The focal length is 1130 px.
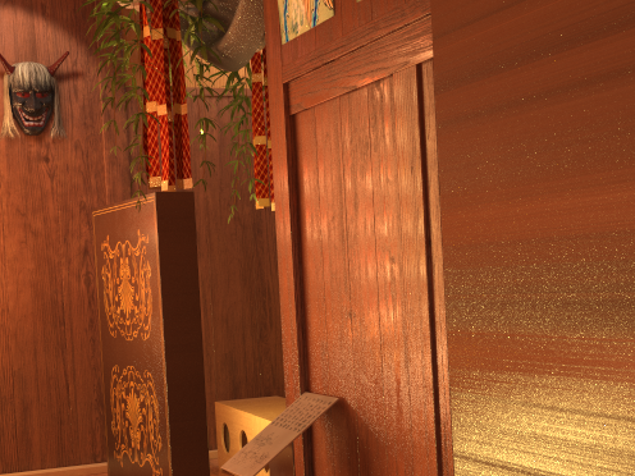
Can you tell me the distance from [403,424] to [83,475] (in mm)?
3005

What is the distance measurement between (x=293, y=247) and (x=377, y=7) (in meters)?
0.87

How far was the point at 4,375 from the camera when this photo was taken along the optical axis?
546 cm

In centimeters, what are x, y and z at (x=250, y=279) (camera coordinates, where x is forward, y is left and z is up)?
(600, 36, -22)

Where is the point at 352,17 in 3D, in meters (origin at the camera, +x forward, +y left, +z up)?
(3.03, -0.09, 0.58)

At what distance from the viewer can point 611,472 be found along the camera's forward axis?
31cm

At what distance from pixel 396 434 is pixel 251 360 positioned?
3098mm

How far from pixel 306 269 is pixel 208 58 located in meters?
1.21

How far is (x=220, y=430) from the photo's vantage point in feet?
17.7

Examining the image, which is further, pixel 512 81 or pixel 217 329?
pixel 217 329

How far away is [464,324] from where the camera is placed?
382mm

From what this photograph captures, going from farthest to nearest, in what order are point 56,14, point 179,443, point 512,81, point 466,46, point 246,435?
point 56,14 > point 246,435 > point 179,443 > point 466,46 > point 512,81

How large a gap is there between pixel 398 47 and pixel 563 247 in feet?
8.34

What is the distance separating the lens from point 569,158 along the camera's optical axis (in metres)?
0.33

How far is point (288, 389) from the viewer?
3541 mm

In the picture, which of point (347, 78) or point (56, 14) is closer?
point (347, 78)

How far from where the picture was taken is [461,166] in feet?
1.25

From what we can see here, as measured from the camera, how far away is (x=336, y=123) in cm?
321

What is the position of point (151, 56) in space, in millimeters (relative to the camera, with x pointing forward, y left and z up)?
(4110, 595, 647)

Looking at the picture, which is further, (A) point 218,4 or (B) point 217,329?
(B) point 217,329

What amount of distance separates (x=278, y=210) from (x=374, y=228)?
0.62 meters

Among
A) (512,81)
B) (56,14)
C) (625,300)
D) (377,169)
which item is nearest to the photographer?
(625,300)

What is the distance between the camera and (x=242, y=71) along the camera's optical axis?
6037mm
